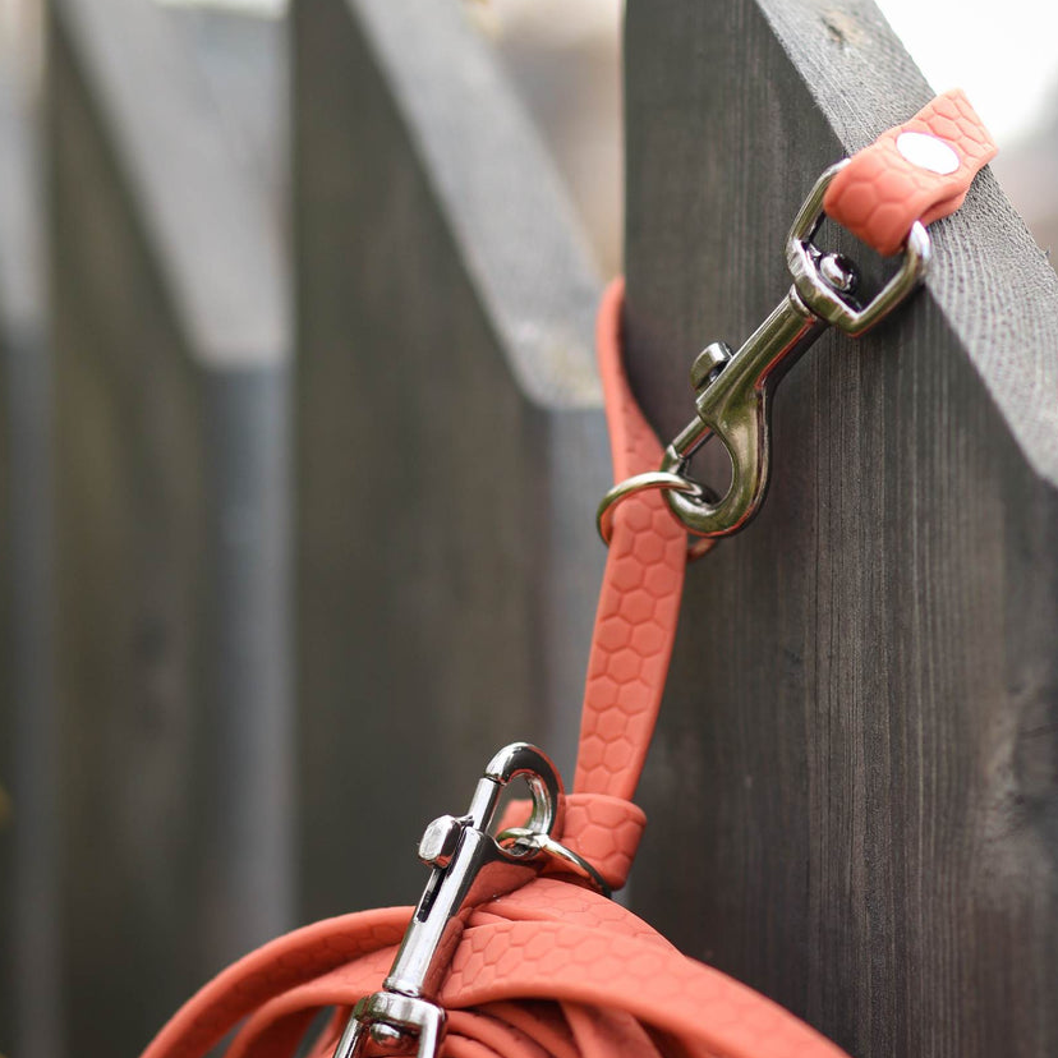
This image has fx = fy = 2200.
The metal d-ring at [643, 488] is at a depth of 42.9 cm.
The z-distance from the camera to the honeycomb textured strap at [626, 589] is 43.7 cm.
The camera is separated from the weathered gray fence board at [159, 521] by 76.0 cm.
Width-wise, the honeycomb textured strap at [626, 589] comes in at 1.5 cm.
Width-wise, the metal d-ring at [643, 488] comes in at 2.2 cm.
The distance of the metal swivel clasp at [446, 916] from the metal d-ring at [643, 488] is about 9.1 cm.
